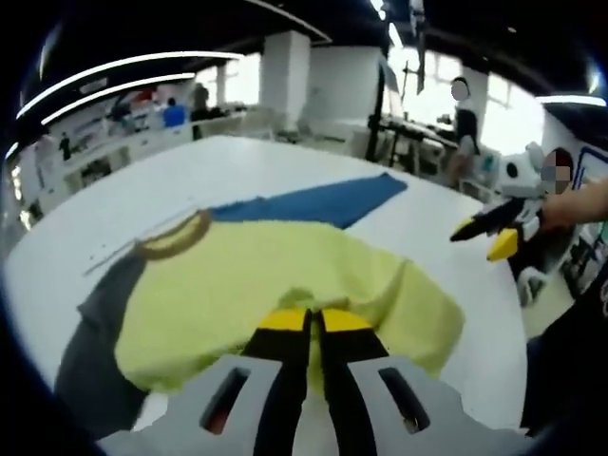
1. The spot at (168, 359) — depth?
0.104 metres from the camera.
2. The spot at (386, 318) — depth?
0.161 metres from the camera.
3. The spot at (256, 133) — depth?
2.185 metres from the camera.
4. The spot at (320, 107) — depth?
4.169 metres from the camera.
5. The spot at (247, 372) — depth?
0.052 metres from the camera.
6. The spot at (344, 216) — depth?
0.314 metres from the camera.
